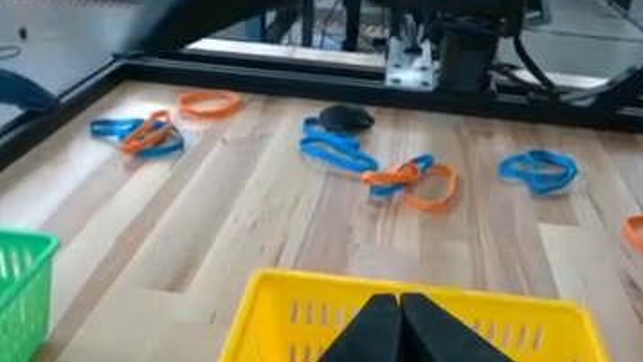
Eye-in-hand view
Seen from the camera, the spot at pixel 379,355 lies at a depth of 8 centimeters.
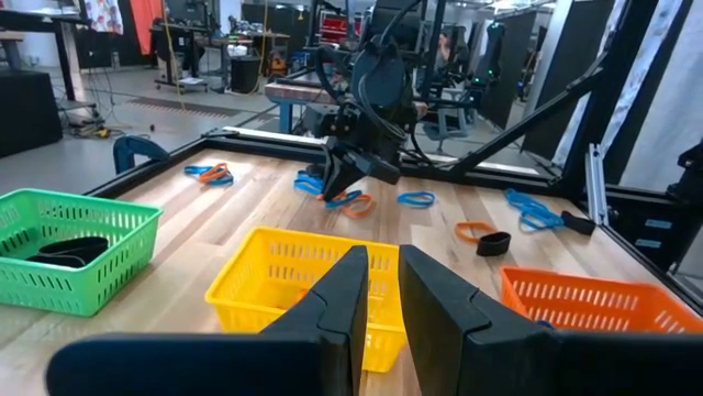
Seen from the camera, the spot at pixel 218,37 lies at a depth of 484 centimeters.
